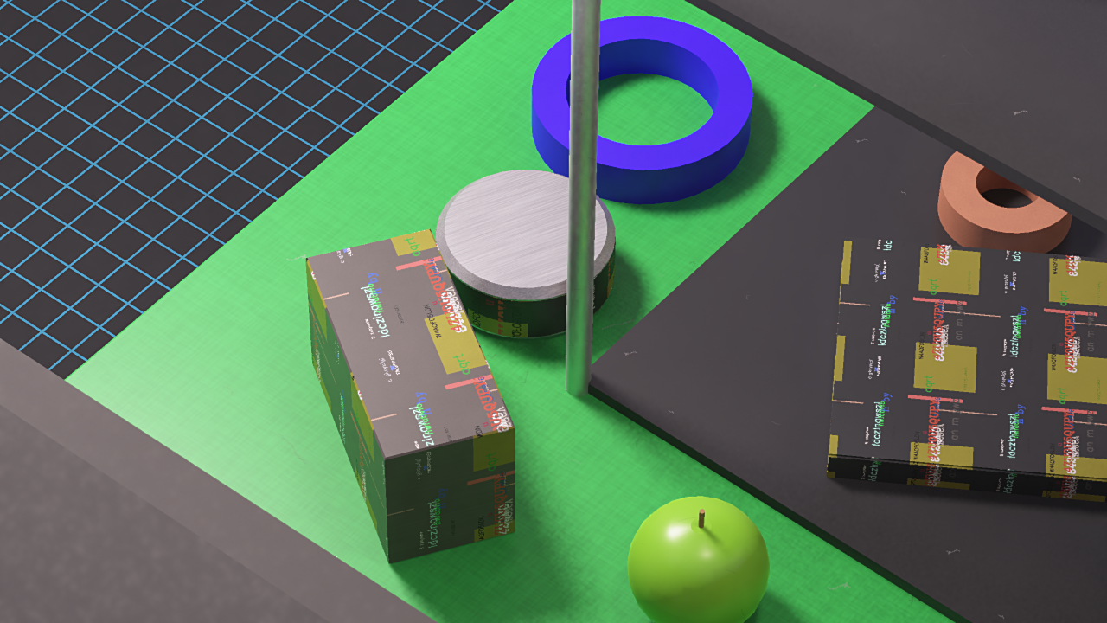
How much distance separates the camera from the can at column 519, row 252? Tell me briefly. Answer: 1.61 m or so.
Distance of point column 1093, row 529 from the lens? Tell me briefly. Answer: Point column 1093, row 529 sits about 1.54 m away.
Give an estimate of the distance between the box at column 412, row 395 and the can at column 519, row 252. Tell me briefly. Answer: 0.14 m
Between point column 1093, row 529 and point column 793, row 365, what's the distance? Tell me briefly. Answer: They're about 0.16 m apart.
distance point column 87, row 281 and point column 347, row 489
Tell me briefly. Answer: roughly 1.22 m
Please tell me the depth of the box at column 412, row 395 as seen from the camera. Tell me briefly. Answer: About 1.50 m from the camera.
